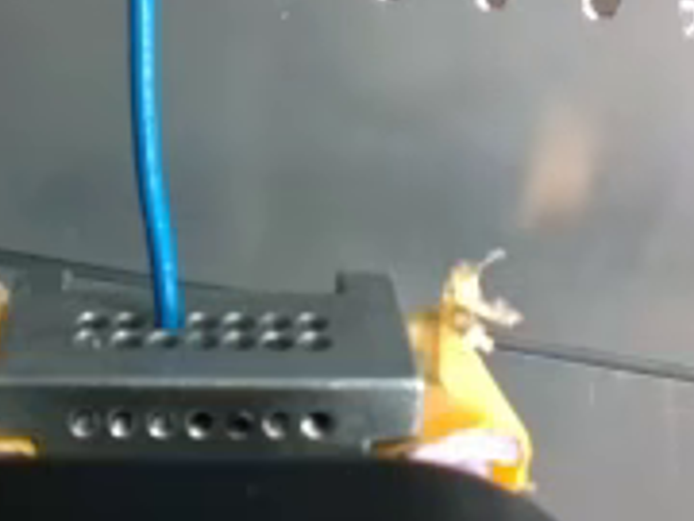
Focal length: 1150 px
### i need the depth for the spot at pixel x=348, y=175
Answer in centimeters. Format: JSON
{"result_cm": 24.6}

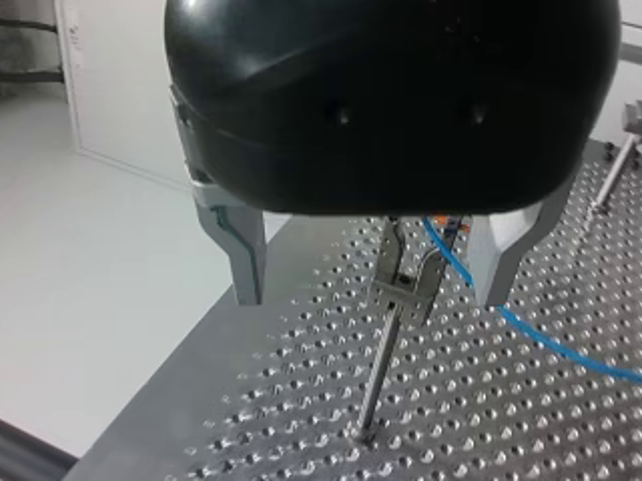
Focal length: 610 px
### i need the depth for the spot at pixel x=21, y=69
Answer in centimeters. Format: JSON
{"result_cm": 200.8}

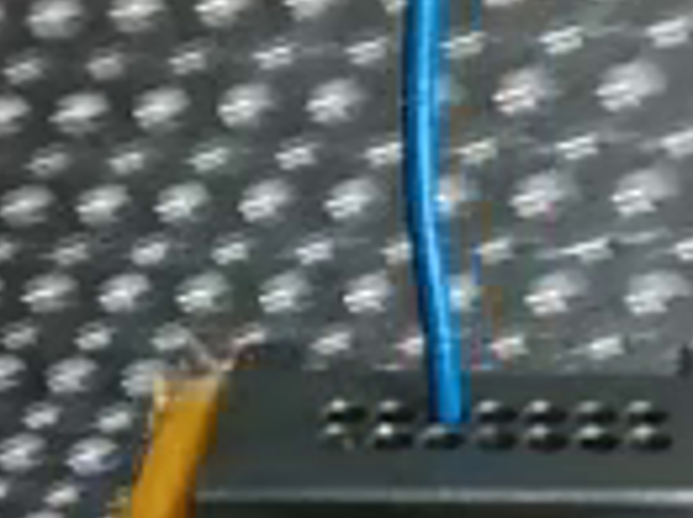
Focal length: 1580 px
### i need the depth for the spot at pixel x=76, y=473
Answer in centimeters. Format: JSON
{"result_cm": 37.7}

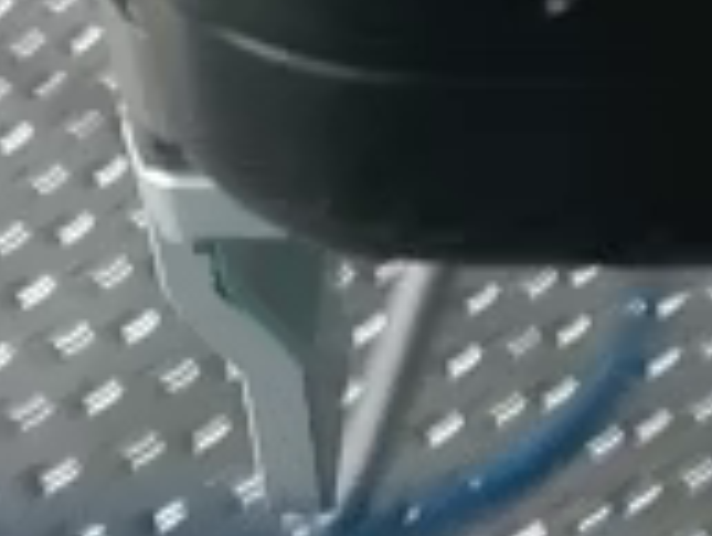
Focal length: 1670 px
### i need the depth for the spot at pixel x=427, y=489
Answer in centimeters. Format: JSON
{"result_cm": 30.1}

